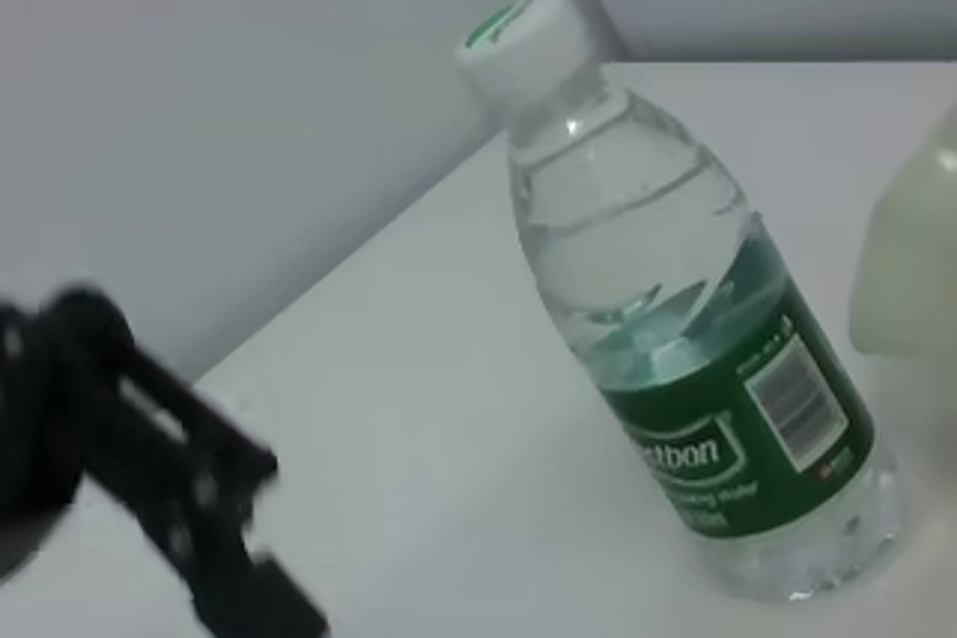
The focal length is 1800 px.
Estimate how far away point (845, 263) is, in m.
0.64
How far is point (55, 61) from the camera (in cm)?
87.0
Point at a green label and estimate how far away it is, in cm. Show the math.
Location: (722, 445)
Endpoints: (661, 482), (842, 373)
Span in pixels = √((842 − 661)² + (482 − 373)²) = 211 px
Actual span ≈ 5.5 cm
Depth = focal length × actual span ÷ span in pixels = 1800 × 5.5 ÷ 211 = 46.9 cm
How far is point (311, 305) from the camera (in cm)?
90.7
